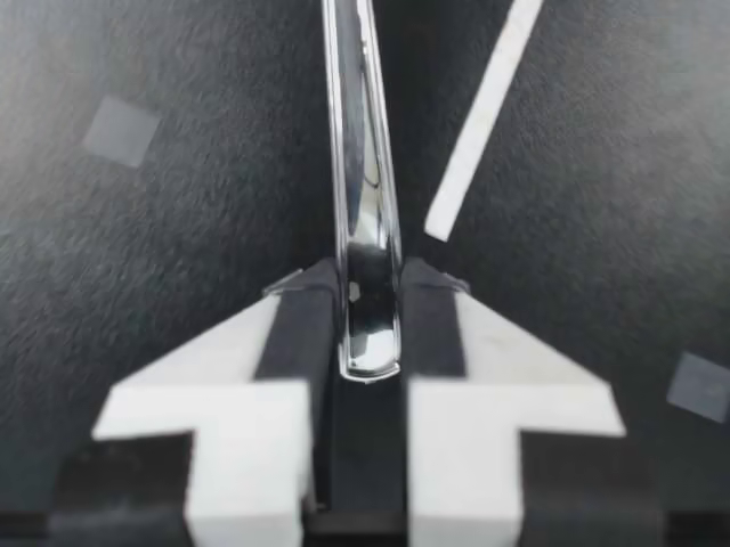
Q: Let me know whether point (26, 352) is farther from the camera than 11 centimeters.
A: Yes
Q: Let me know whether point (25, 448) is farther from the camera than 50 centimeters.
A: No
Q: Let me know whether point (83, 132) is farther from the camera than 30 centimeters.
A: No
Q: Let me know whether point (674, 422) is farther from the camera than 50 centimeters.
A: No
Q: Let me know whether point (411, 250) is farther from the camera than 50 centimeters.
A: No
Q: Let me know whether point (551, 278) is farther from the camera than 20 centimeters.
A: Yes
